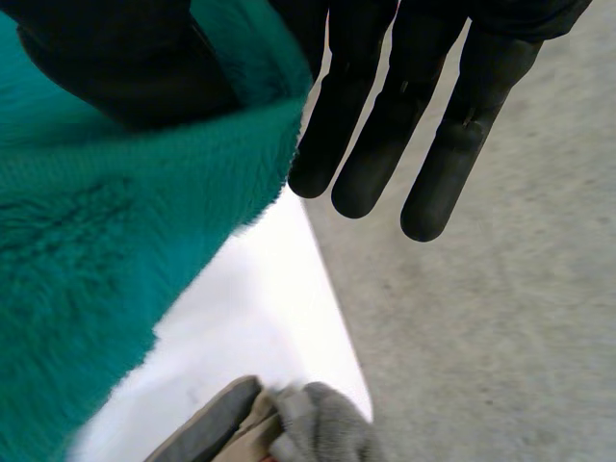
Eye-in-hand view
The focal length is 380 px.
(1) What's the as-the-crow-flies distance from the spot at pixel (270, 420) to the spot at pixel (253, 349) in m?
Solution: ~0.122 m
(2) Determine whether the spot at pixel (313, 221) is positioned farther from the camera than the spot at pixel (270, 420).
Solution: Yes
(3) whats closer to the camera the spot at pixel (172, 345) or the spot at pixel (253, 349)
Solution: The spot at pixel (172, 345)
